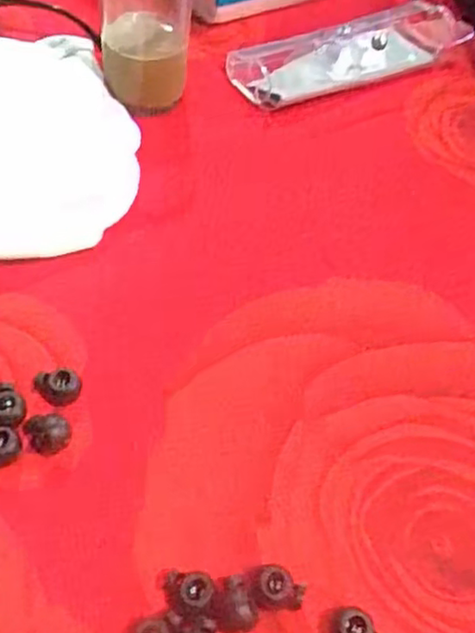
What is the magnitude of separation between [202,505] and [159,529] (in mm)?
20

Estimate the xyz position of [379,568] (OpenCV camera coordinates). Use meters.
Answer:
(0.055, 0.098, 0.262)

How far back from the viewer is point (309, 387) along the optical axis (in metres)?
0.306

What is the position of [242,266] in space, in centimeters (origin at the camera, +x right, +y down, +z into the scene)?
(0.2, -2.5, 34.0)

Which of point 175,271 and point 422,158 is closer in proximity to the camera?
point 175,271

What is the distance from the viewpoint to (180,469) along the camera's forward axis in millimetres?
282

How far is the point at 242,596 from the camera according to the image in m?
0.242

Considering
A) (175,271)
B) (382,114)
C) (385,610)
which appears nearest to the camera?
(385,610)

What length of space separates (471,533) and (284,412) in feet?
0.292

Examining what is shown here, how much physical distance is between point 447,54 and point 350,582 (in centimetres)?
34.7

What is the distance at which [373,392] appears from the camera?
0.307 meters

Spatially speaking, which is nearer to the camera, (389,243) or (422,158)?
(389,243)

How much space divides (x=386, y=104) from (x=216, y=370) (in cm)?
22.0

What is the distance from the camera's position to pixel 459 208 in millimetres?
375

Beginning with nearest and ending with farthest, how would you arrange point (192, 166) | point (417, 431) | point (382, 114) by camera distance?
point (417, 431) → point (192, 166) → point (382, 114)

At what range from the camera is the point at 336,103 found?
420mm

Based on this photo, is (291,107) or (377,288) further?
(291,107)

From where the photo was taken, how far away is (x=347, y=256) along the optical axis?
35.3cm

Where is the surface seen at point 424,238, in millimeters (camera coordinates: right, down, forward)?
(99, -41, 363)

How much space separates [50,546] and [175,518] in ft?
0.161

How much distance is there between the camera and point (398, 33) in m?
0.452

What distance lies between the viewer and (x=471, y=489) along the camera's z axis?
0.928 feet

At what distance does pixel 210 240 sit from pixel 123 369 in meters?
0.087
